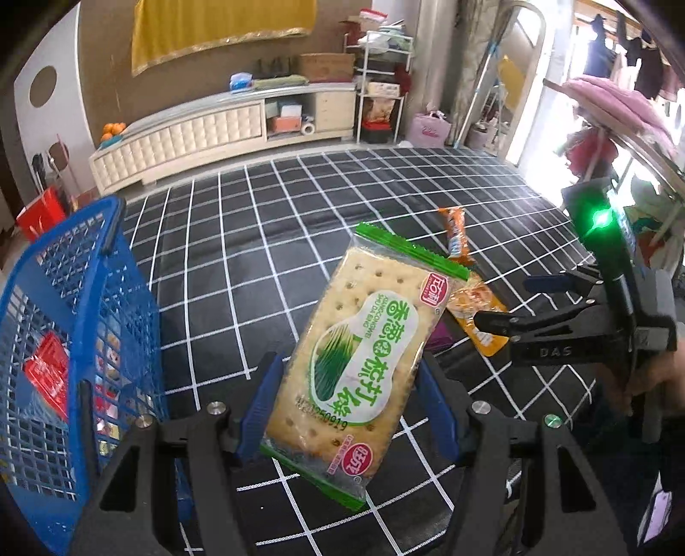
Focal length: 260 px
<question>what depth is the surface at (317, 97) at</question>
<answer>~128.2 cm.</answer>
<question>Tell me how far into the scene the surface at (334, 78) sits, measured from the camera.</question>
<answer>~125.9 cm.</answer>
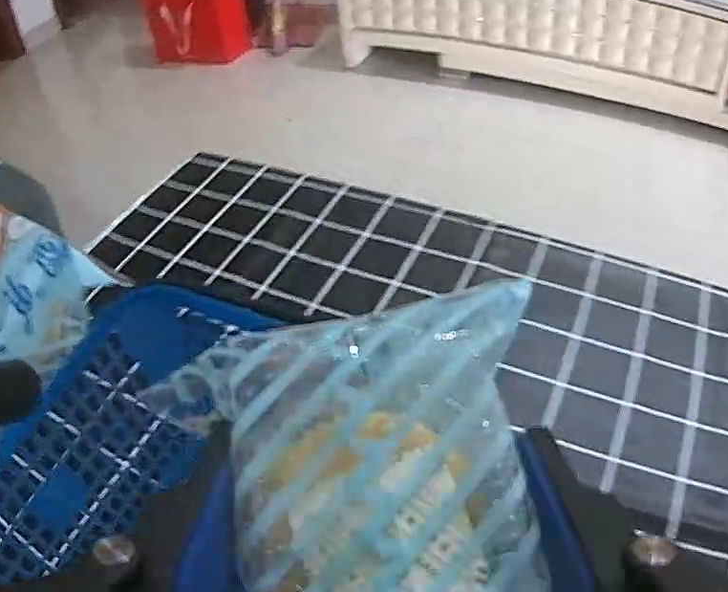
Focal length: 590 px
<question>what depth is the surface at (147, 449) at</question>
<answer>~35.0 cm.</answer>
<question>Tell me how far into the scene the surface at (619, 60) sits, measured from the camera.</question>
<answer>~136.9 cm.</answer>
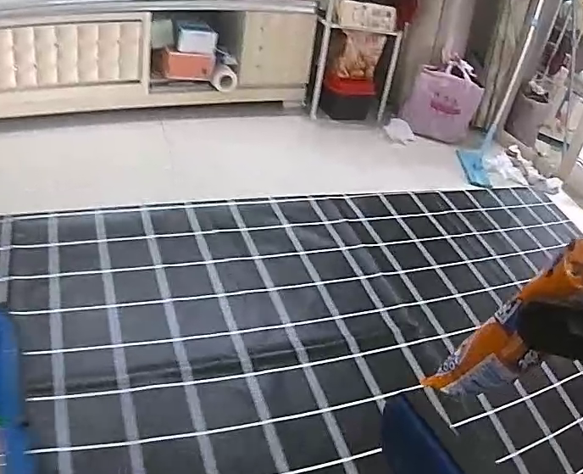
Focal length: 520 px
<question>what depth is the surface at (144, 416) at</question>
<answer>~36.0 cm.</answer>
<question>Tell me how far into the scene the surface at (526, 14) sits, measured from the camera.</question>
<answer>~182.1 cm.</answer>
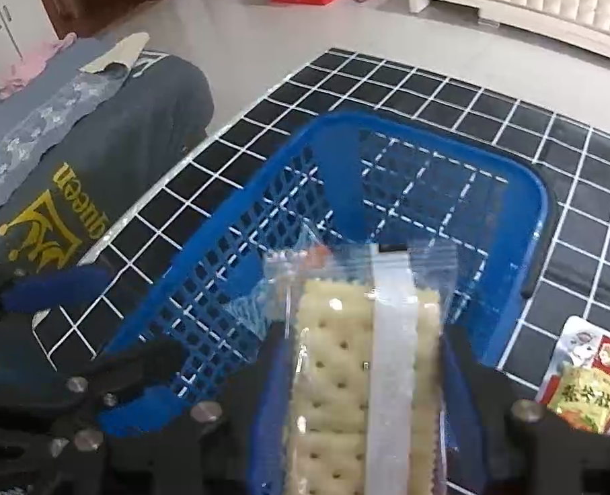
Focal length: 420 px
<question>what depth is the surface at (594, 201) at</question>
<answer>~33.9 cm.</answer>
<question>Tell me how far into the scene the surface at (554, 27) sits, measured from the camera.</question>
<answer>~117.6 cm.</answer>
